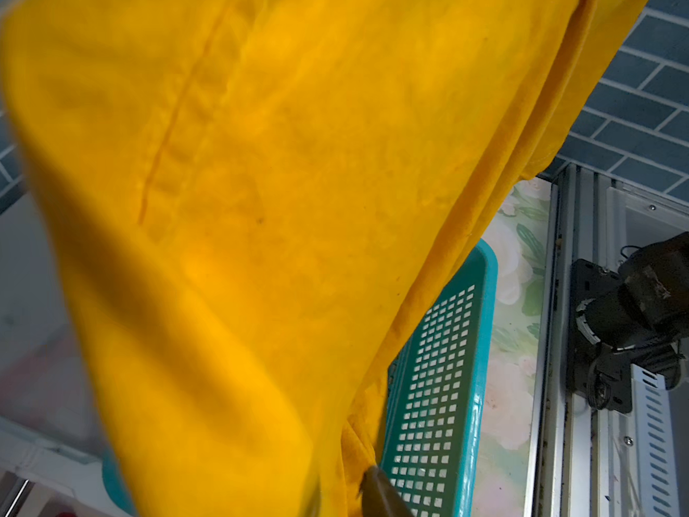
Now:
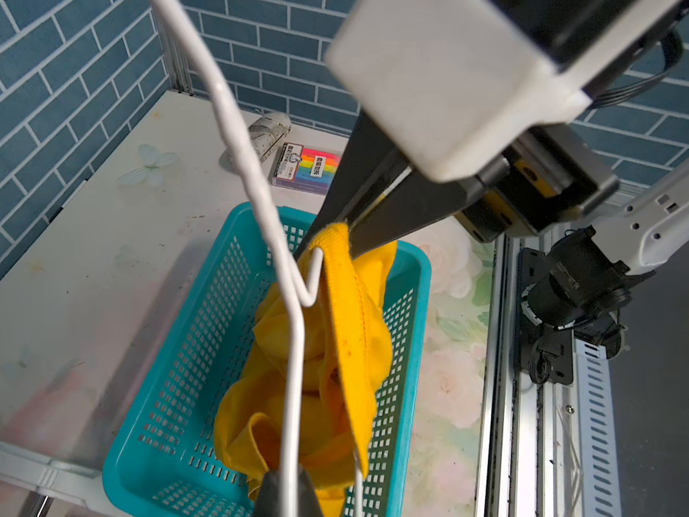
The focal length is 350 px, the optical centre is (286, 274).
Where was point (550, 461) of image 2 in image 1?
[606, 497]
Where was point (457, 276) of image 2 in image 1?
[505, 280]
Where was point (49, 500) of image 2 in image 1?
[29, 484]
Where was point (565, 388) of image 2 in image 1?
[623, 416]
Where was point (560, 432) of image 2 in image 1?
[617, 465]
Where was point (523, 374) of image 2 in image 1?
[577, 396]
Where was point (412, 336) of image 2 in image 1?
[476, 340]
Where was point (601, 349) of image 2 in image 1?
[660, 378]
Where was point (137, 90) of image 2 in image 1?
hidden
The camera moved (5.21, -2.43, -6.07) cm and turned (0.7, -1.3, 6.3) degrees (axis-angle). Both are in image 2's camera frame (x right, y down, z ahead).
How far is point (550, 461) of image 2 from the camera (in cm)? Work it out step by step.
Same point in image 1: (606, 497)
Lens distortion: small, but non-square pixels can throw off triangulation
Depth by eye ≈ 42.0 cm
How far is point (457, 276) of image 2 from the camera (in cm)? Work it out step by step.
Same point in image 1: (505, 280)
Lens distortion: small
Corrected for the turn = (505, 280) rotated by (-0.7, 1.3, -6.3) degrees = (516, 260)
Shift in x = 516 − 457 = 59 px
Pixels from centre = 516 − 286 = 230 px
Depth = (focal length × move right − pixels from centre × move ahead) ÷ shift = (350 × 5.21 − 230 × (-6.07)) ÷ 59 = (1823.5 − (-1396.1)) ÷ 59 = 3219.6 ÷ 59 = 54.6 cm
